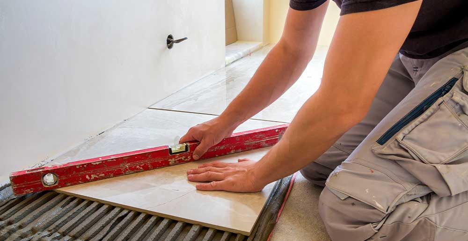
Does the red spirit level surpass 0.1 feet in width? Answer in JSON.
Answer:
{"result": true}
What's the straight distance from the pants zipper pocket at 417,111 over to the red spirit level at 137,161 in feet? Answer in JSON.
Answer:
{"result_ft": 2}
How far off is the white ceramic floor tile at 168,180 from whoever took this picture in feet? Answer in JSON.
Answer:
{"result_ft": 4}
